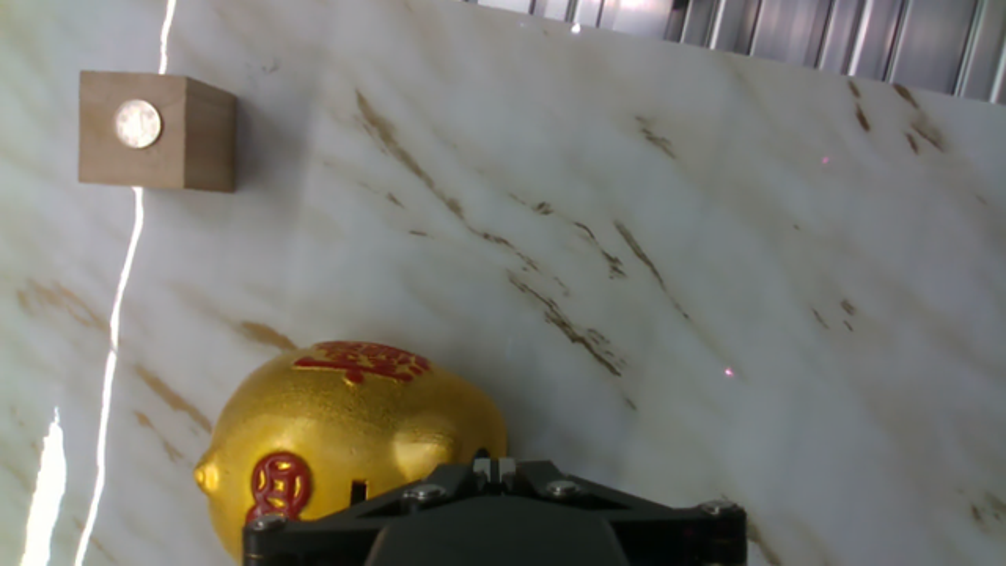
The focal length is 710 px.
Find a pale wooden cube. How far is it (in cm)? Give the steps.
Pixel: (186, 162)
Opposite edges: (154, 185), (160, 76)
Apparent span = √((160 - 154)² + (185 - 76)²) = 109 px
Real span ≈ 5.7 cm
Distance from the camera = focal length × real span / apparent span = 710 × 5.7 / 109 = 37.1 cm
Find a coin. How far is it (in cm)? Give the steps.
Pixel: (137, 118)
Opposite edges: (138, 99), (138, 148)
Apparent span = 148 - 99 = 49 px
Real span ≈ 2.5 cm
Distance from the camera = focal length × real span / apparent span = 710 × 2.5 / 49 = 36.2 cm
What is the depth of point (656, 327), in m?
0.422
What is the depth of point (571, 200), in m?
0.421
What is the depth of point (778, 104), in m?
0.408
